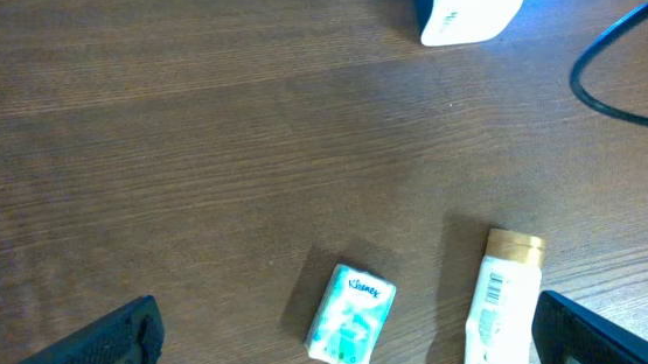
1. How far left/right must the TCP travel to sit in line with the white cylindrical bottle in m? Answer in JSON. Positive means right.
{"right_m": 0.138}
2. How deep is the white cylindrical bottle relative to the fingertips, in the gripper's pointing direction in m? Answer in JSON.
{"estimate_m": 0.186}
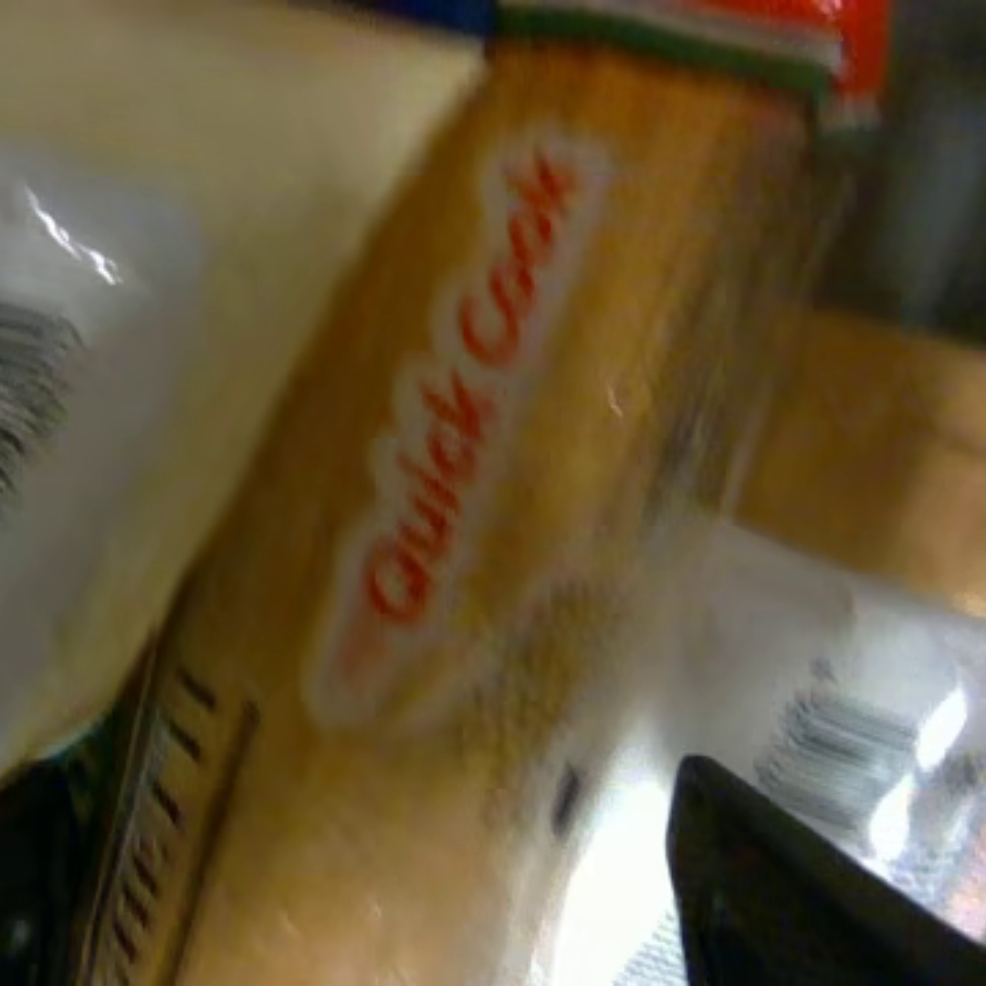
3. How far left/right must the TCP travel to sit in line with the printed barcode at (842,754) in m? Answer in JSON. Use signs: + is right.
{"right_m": 0.050}
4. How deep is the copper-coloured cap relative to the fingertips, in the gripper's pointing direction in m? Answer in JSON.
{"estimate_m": 0.014}
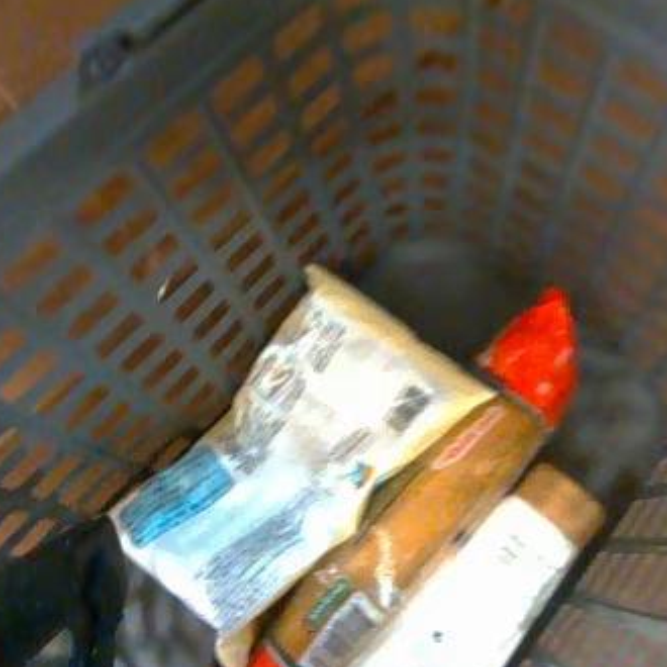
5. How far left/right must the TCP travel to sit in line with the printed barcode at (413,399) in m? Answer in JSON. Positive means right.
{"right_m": -0.007}
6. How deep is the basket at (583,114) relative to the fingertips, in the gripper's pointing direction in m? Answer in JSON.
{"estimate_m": 0.237}
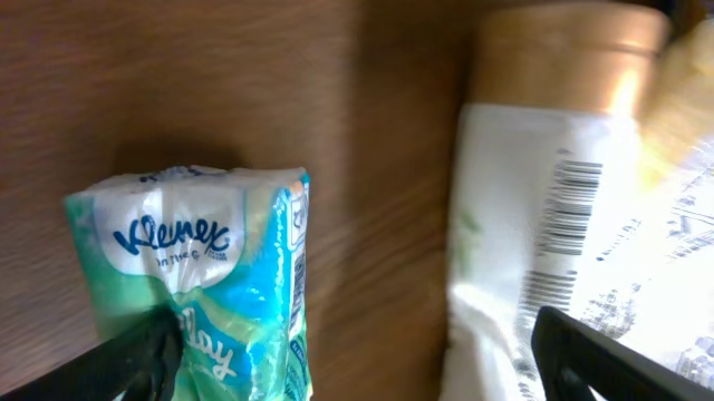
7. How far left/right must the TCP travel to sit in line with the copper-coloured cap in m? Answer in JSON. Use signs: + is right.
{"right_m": 0.060}
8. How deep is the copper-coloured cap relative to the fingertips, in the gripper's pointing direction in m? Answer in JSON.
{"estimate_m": 0.039}
